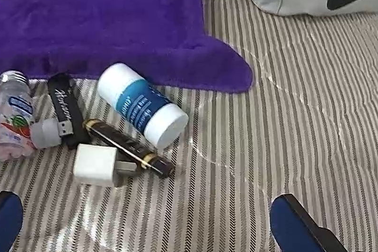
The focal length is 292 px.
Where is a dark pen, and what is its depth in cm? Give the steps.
Position in the image: (129, 149)
Opposite edges: (84, 121), (172, 174)
Size in the image = √((172 − 84)² + (174 − 121)²) = 103 px
Physical size ≈ 8.1 cm
Distance = focal length × physical size / size in the image = 292 × 8.1 / 103 = 23.0 cm
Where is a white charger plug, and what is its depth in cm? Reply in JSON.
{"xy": [96, 165], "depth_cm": 20.4}
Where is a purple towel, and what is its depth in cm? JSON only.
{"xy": [75, 21], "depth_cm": 32.7}
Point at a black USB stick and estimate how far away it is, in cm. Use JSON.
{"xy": [66, 113], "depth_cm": 24.7}
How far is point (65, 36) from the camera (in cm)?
31.5
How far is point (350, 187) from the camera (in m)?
0.208
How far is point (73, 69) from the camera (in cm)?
27.2
